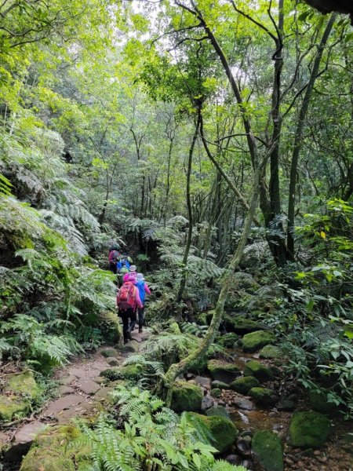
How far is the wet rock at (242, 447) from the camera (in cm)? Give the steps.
Endpoints: (246, 436), (246, 456)
True size ~ 26.8 cm
Size in the image = 456 - 436 = 20 px
Focal length ~ 290 px
Distance = focal length * true size / size in the image = 290 * 26.8 / 20 = 388.6 cm
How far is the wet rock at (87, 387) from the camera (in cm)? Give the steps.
Endpoints: (78, 387), (100, 387)
True size ~ 32.9 cm
Size in the image = 100 - 78 = 22 px
Distance = focal length * true size / size in the image = 290 * 32.9 / 22 = 433.7 cm
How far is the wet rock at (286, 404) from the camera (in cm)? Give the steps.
Endpoints: (276, 405), (295, 407)
True size ~ 31.2 cm
Size in the image = sqrt((295 - 276)**2 + (407 - 405)**2) = 19 px
Distance = focal length * true size / size in the image = 290 * 31.2 / 19 = 476.2 cm
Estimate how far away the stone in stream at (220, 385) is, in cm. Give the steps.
Endpoints: (211, 383), (229, 386)
True size ~ 34.1 cm
Size in the image = sqrt((229 - 211)**2 + (386 - 383)**2) = 18 px
Distance = focal length * true size / size in the image = 290 * 34.1 / 18 = 549.4 cm
